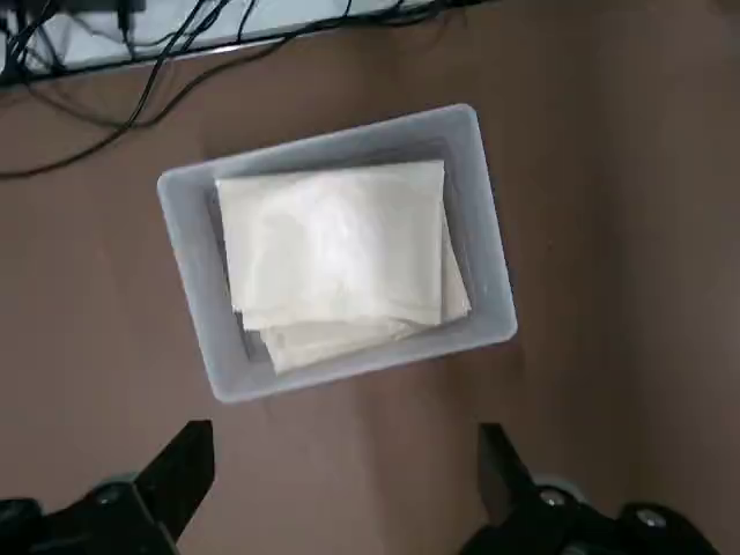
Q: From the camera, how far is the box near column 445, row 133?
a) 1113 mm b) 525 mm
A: b) 525 mm
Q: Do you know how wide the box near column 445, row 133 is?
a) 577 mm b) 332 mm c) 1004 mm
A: b) 332 mm
